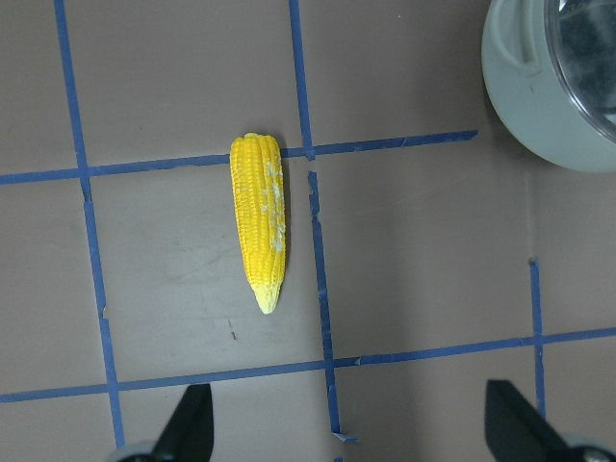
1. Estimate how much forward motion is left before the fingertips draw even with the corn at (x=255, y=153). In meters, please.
0.290 m
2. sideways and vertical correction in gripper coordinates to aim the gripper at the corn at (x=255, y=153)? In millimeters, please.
67 mm left, 105 mm up
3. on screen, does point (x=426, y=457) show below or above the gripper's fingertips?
below
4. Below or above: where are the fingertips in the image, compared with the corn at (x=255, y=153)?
below
